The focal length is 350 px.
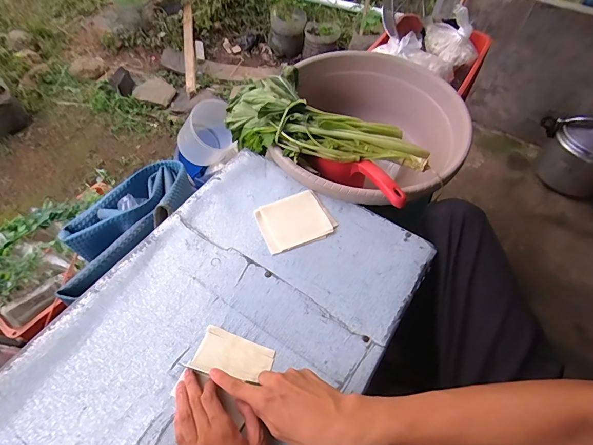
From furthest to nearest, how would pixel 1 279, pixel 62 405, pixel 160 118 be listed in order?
pixel 160 118 → pixel 1 279 → pixel 62 405

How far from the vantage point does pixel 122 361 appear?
48.1 cm

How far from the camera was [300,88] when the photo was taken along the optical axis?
2.774 feet

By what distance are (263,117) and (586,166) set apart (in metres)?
1.715

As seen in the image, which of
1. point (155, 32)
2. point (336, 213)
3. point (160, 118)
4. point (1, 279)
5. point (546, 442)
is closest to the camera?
point (546, 442)

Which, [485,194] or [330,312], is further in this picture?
[485,194]

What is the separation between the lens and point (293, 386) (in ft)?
1.294

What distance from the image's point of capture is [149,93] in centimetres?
201.7

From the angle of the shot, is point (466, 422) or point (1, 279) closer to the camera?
point (466, 422)

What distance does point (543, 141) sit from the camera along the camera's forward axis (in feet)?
6.276

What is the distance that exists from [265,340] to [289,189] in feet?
0.908

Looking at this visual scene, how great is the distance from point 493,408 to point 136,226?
0.661 meters

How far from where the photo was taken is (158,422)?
1.451 ft

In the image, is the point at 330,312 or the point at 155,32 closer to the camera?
the point at 330,312

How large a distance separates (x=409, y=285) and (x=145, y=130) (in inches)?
74.23

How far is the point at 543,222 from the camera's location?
1.637m

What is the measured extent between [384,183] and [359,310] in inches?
8.84

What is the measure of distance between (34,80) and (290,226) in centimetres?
237.4

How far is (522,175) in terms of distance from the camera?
173.6cm

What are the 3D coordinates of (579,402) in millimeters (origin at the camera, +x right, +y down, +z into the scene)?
(249, 158, 312)

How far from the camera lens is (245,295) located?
53.6 cm

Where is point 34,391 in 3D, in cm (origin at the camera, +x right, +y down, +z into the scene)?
(-33.7, 21.7, 45.4)

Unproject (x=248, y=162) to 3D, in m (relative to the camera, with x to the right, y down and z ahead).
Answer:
(-0.093, -0.117, 0.688)
